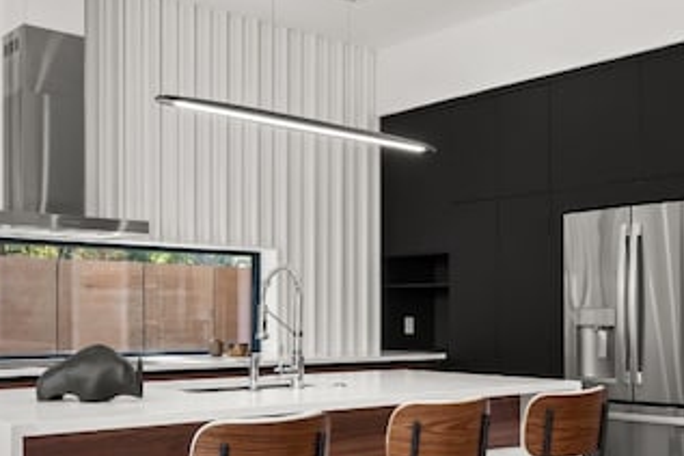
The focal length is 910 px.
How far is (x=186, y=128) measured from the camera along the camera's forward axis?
19.1 feet

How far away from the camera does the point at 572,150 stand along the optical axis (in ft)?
18.2

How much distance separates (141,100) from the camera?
5.63 metres

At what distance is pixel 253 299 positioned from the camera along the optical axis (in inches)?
247

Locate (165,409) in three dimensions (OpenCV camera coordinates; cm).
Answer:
(-50, 51, 250)

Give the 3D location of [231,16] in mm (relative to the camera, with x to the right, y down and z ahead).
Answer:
(-731, -1380, 6146)

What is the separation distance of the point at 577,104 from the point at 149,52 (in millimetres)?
2591

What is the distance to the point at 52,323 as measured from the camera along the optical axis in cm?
520

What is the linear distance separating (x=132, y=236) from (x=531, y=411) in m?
3.03

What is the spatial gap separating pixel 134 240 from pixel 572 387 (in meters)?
2.87

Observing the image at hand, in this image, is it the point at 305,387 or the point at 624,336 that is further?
the point at 624,336

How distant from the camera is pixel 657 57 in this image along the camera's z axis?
524 centimetres

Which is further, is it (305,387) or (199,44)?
(199,44)

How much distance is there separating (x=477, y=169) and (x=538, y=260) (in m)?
0.79

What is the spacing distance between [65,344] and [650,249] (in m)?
3.34

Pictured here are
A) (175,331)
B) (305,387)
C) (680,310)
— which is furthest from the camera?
(175,331)

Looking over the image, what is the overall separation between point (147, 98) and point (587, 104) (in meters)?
2.63

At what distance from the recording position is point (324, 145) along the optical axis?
21.7 feet

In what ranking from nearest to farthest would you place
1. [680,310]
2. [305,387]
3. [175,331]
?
1. [305,387]
2. [680,310]
3. [175,331]

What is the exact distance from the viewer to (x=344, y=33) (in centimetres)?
657

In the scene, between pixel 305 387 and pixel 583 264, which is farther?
pixel 583 264

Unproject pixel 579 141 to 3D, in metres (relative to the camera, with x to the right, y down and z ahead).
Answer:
(1.38, -0.49, 5.53)

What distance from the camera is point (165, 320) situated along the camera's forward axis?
576cm
